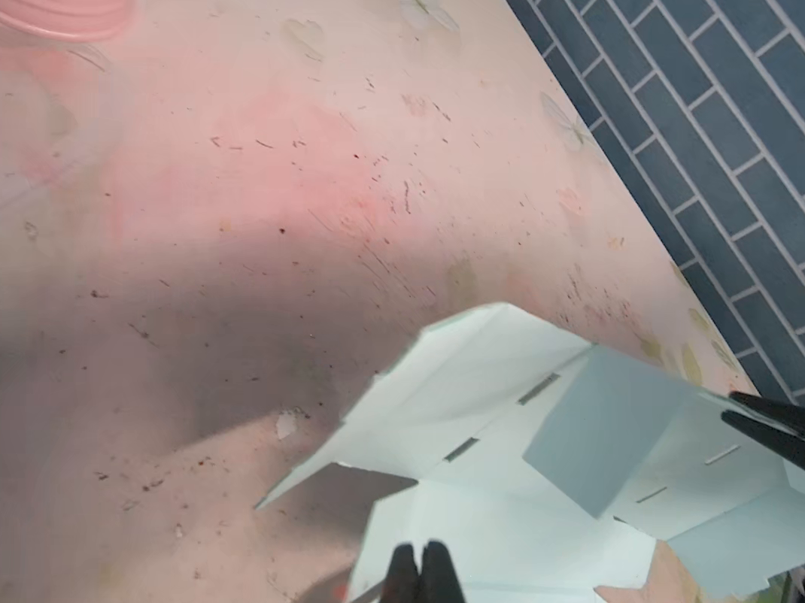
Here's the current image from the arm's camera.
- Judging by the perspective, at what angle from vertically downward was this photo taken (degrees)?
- 44°.
